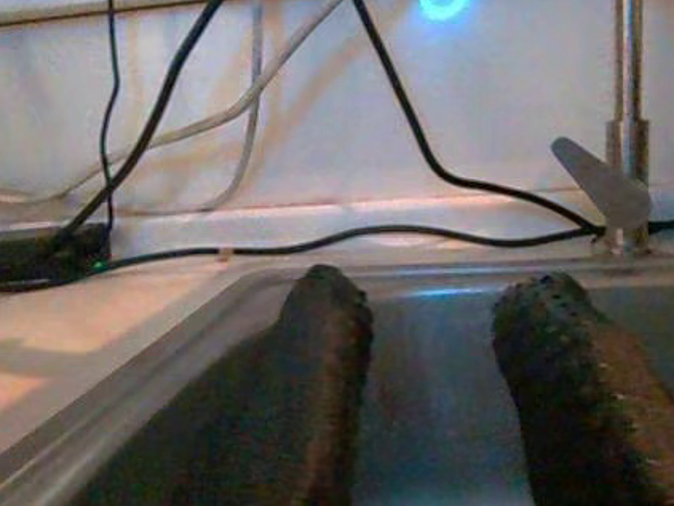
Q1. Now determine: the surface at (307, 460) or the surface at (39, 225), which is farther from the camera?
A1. The surface at (39, 225).

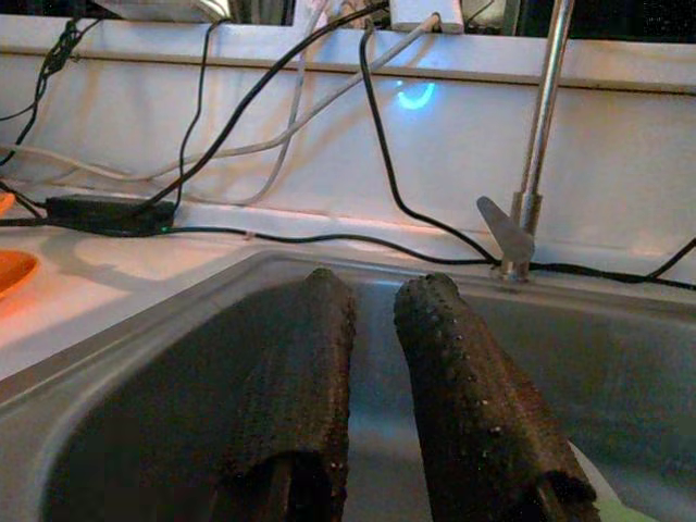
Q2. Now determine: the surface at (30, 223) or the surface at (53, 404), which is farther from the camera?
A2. The surface at (30, 223).

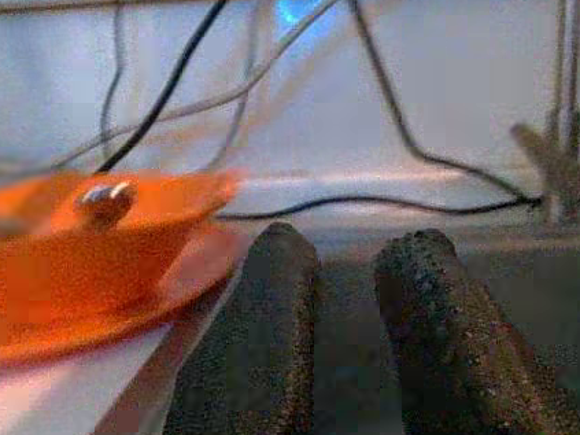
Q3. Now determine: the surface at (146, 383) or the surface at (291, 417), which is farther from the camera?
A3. The surface at (146, 383).

